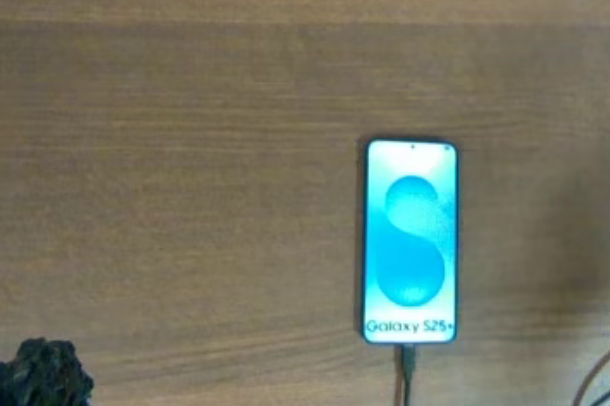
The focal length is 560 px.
How far is the phone seen at x=409, y=264 in front of your fingers, counting only the gripper's forward direction, in cm? Number only.
29.2
Give the lateral move that would center the gripper on the phone seen at x=409, y=264. In cm, please.
right by 4.3
